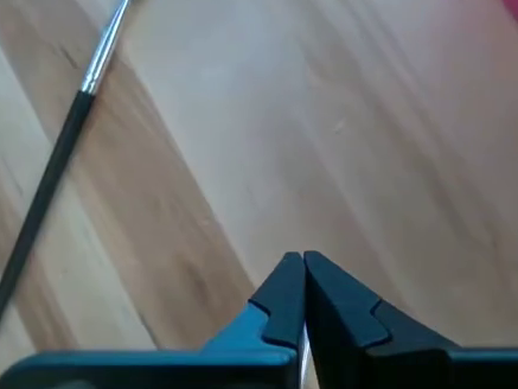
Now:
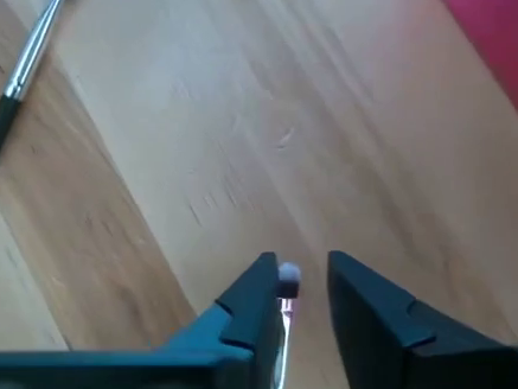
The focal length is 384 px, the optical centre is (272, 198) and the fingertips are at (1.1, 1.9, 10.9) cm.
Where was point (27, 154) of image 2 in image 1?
[101, 145]
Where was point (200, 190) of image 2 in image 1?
[259, 176]
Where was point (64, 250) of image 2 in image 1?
[136, 230]
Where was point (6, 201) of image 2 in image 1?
[83, 186]
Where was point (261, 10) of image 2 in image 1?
[316, 6]
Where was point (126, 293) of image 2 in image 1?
[192, 269]
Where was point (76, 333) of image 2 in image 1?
[148, 308]
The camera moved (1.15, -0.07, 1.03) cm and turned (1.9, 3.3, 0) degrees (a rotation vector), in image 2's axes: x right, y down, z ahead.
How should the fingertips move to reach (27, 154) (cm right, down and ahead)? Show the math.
Same point in image 1: (101, 145)
Lens distortion: small
With the camera's turn undone = (101, 145) rotated by (-1.9, -3.3, 0) degrees = (75, 157)
Disparity in x = 75 − 27 = 48 px
Pixels from centre = 75 − 272 = -197 px
Depth = (focal length × move right − pixels from centre × move ahead) / disparity = (384 × 1.15 − (-197) × 1.03) / 48 = (441.6 − (-202.91)) / 48 = 644.51 / 48 = 13.4 cm
Right of the camera = (x − centre x) × depth / focal length = (27 − 272) × 13.4 / 384 = -8.5 cm
Down from the camera = (y − centre y) × depth / focal length = (154 − 198) × 13.4 / 384 = -1.5 cm
From the fingertips = (right, down, depth) − fingertips = (-8.5, -1.5, 13.4) − (1.1, 1.9, 10.9) = (-9.6, -3.4, 2.5) cm
Between the fingers? no
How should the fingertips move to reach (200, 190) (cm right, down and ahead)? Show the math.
Same point in image 1: (259, 176)
Lens distortion: small
With the camera's turn undone = (259, 176) rotated by (-1.9, -3.3, 0) degrees = (237, 189)
Disparity in x = 237 − 200 = 37 px
Pixels from centre = 237 − 272 = -35 px
Depth = (focal length × move right − pixels from centre × move ahead) / disparity = (384 × 1.15 − (-35) × 1.03) / 37 = (441.6 − (-36.05)) / 37 = 477.65 / 37 = 12.9 cm
Right of the camera = (x − centre x) × depth / focal length = (200 − 272) × 12.9 / 384 = -2.4 cm
Down from the camera = (y − centre y) × depth / focal length = (190 − 198) × 12.9 / 384 = -0.3 cm
From the fingertips = (right, down, depth) − fingertips = (-2.4, -0.3, 12.9) − (1.1, 1.9, 10.9) = (-3.5, -2.2, 2.0) cm
Between the fingers? no
